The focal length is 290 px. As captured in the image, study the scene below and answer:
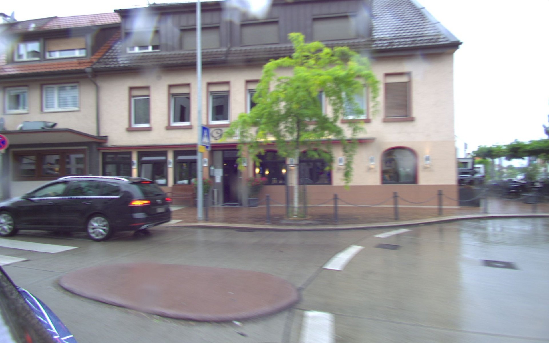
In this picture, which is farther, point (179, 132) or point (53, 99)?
point (53, 99)

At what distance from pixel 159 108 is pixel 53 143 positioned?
5.34 m

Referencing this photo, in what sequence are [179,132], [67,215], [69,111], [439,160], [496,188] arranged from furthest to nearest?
[496,188], [69,111], [179,132], [439,160], [67,215]

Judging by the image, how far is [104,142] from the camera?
1387cm

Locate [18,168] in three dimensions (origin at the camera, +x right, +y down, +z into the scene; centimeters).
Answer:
(-1252, -9, 1417)

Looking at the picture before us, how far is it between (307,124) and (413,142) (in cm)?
614

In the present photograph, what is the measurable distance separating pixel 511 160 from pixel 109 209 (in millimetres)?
23606

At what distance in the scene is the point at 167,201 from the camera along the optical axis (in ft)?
23.5

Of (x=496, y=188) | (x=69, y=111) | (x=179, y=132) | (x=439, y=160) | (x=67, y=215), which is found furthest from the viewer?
(x=496, y=188)

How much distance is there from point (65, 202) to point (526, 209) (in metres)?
14.5

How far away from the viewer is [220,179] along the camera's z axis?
1364 cm

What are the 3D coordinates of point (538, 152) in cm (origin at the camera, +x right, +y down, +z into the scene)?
(1374, -92, 1462)

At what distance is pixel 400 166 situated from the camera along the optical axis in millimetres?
12504

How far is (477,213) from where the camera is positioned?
9.58m

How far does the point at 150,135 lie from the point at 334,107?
868 cm

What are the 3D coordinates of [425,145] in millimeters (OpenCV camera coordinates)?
(6590, -1043, 12153)

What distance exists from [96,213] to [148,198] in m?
1.23

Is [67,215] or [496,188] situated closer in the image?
[67,215]

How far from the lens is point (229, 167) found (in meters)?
15.4

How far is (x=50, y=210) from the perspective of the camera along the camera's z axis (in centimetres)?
655

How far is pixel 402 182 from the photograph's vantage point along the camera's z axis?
12.4m

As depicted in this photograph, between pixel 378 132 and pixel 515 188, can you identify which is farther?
pixel 515 188

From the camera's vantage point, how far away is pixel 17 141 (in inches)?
526
